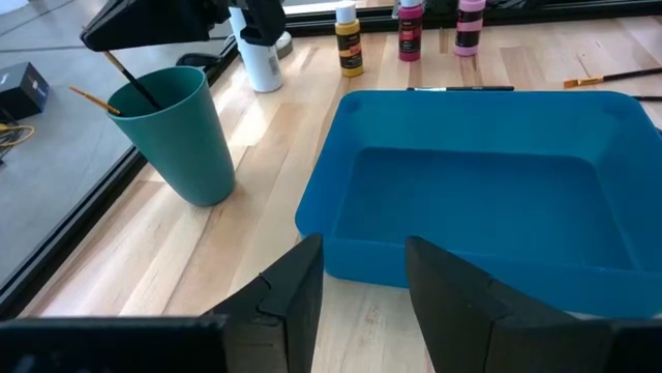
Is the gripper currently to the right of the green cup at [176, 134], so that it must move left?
yes
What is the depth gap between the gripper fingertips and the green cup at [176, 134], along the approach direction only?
187 millimetres
